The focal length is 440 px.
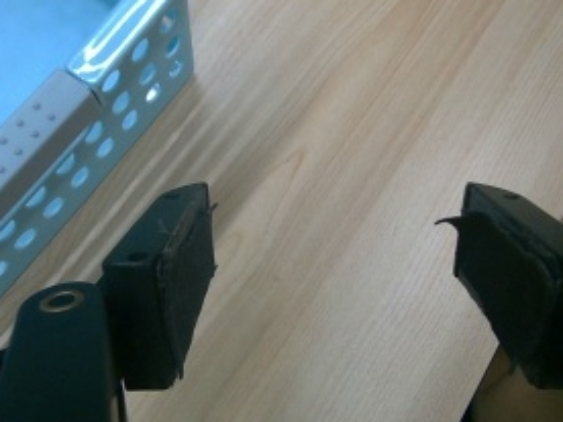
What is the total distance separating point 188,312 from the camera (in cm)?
9.2

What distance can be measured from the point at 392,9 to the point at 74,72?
17.5 centimetres

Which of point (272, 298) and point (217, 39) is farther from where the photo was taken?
point (217, 39)

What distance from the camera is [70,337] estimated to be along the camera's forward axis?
6.5cm

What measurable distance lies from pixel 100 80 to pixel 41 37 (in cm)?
11.6

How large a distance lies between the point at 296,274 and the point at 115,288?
12.6cm

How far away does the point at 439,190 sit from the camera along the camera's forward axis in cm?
21.2

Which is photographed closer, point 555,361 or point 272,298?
point 555,361

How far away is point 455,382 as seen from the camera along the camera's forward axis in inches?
7.52

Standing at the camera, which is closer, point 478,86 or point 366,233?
point 366,233

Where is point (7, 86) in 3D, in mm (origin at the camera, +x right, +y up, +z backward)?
(-122, 55, -205)

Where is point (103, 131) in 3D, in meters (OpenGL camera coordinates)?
(-0.066, 0.029, -0.168)

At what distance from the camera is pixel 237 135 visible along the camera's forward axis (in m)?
0.209

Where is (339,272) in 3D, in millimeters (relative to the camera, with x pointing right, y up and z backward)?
(26, -28, -198)

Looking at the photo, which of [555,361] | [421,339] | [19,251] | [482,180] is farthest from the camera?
[482,180]

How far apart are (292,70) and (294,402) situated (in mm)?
154

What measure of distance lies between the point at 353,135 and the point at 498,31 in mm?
107

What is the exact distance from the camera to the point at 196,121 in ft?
0.686

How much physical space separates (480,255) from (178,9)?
0.133m

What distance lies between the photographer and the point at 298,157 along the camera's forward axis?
0.210m

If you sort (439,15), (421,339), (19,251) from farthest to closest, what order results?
(439,15) > (421,339) > (19,251)

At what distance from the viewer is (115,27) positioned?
12.6 cm

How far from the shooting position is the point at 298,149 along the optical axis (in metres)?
0.211
